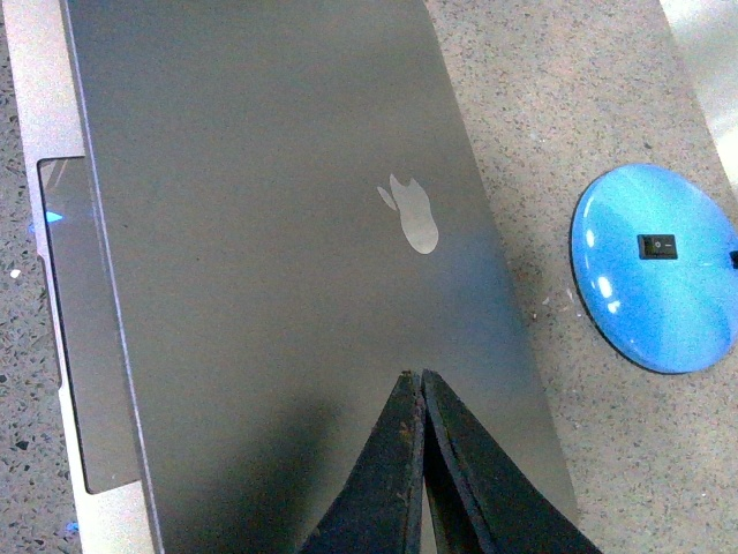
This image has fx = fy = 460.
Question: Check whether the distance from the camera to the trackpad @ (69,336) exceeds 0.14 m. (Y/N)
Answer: Y

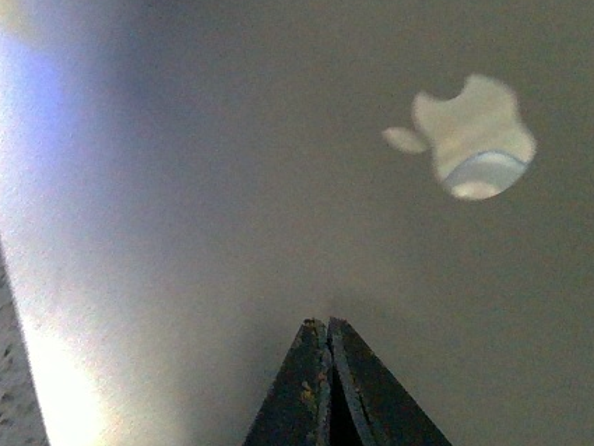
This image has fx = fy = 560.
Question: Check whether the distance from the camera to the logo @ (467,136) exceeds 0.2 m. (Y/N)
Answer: N

